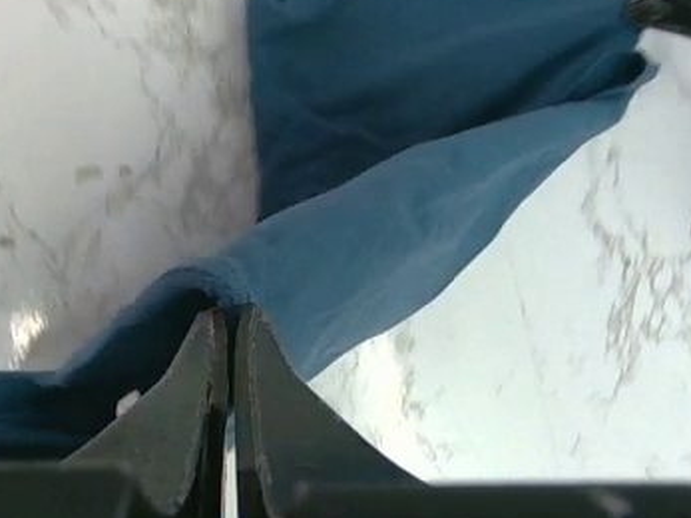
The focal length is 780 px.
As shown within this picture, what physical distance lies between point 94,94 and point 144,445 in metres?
0.396

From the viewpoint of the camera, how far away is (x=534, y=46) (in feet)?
1.517

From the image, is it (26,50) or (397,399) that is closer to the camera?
(26,50)

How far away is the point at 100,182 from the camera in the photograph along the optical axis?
17.35 inches

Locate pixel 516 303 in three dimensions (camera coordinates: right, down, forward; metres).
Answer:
(0.105, 0.027, 0.504)

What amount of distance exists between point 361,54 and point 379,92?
2.6cm

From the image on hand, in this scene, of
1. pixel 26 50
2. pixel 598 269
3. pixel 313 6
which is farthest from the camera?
pixel 598 269

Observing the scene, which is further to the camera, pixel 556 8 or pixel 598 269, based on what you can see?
pixel 598 269

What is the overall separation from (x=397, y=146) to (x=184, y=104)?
12.9 centimetres

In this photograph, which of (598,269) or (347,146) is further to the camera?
(598,269)

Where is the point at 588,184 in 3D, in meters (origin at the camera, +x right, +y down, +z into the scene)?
(0.152, -0.048, 0.517)

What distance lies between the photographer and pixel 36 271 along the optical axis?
431mm

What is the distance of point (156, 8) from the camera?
44.9cm

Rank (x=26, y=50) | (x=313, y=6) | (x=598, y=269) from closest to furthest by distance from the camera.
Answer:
(x=26, y=50), (x=313, y=6), (x=598, y=269)

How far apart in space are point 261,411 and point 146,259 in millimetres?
369

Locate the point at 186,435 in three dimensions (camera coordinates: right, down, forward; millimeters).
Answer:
(-18, 19, 85)

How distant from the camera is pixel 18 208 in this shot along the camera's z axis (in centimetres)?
42.9

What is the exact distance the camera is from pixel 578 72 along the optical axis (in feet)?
1.484

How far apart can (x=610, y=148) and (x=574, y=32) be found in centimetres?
9.4

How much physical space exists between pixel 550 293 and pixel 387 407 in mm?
126

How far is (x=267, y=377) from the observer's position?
0.347 feet

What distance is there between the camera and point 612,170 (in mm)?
521

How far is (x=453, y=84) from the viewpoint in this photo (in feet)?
1.537
